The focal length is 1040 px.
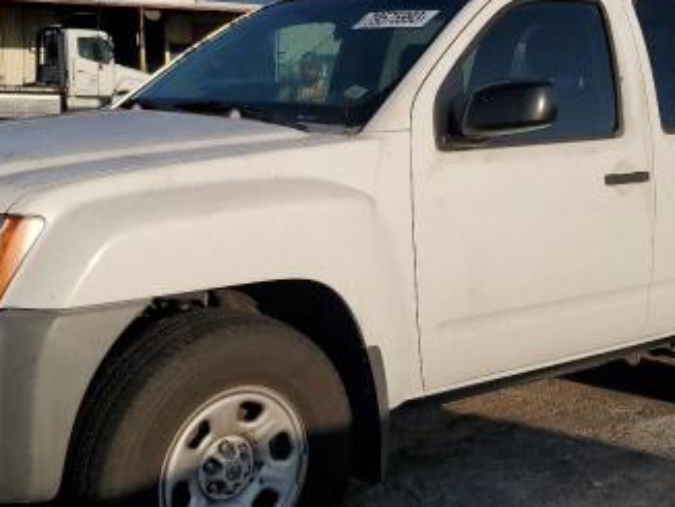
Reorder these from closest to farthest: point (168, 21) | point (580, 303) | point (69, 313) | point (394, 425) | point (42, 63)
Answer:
point (69, 313)
point (580, 303)
point (394, 425)
point (42, 63)
point (168, 21)

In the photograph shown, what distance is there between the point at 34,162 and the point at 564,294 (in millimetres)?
1900

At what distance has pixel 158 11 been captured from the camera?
3486 cm

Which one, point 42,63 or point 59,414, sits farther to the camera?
point 42,63

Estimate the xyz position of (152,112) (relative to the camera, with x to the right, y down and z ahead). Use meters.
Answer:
(-0.68, -0.52, 3.83)

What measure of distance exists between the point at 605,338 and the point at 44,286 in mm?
2242

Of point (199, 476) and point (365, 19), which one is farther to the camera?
point (365, 19)

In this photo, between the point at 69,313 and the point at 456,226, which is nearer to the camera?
the point at 69,313

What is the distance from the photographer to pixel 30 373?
2.57 m

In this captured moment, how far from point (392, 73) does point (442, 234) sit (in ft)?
1.91

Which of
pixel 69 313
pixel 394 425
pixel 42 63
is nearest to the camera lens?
pixel 69 313

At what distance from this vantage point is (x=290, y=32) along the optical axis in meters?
4.08

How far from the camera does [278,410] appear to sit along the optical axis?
301cm

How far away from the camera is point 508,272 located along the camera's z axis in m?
3.55

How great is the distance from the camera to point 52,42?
2768cm

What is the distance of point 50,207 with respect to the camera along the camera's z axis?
8.62 feet

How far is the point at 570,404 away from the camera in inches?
197

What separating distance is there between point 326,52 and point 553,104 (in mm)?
924

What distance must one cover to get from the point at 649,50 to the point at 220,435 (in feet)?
7.68

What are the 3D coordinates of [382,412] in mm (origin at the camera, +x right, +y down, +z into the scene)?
(137, 491, 3210)

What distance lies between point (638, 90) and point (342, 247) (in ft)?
5.19

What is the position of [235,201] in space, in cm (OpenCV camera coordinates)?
(-28, -14, 287)

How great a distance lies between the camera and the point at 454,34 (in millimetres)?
3472
